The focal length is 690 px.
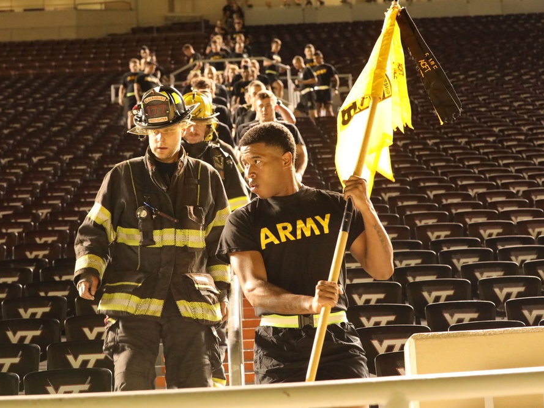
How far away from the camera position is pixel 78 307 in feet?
20.0

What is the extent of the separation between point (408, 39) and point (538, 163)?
347 inches

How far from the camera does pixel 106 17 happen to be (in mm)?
29088

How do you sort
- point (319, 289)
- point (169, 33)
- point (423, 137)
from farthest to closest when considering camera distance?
point (169, 33)
point (423, 137)
point (319, 289)

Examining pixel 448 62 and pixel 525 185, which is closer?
pixel 525 185

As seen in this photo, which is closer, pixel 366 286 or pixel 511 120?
pixel 366 286

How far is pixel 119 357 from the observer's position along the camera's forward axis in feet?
10.9

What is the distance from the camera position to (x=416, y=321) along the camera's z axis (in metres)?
6.11

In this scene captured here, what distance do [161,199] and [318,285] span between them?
1.28 metres

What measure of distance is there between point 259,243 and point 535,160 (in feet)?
33.9

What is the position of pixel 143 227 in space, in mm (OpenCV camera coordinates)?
(-651, 118, 3476)

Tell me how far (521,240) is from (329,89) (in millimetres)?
8963

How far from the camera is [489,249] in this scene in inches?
281

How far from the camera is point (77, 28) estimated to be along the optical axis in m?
28.8

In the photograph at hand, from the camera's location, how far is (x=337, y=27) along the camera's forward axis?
89.6ft

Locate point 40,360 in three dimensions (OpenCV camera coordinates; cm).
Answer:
(-183, 124, 540)

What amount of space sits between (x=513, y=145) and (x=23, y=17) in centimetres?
2265

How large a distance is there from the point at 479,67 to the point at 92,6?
55.2 ft

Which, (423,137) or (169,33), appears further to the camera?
(169,33)

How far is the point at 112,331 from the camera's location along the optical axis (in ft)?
11.2

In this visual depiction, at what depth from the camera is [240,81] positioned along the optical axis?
12.4 meters

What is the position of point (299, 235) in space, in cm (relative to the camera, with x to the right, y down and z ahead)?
(12, 13, 292)

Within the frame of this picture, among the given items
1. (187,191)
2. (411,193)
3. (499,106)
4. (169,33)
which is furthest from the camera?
(169,33)
